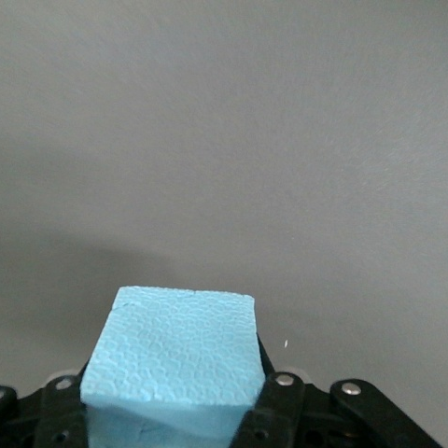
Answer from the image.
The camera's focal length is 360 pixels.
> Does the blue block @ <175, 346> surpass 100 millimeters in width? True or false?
False
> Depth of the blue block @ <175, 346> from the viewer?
12.3 centimeters
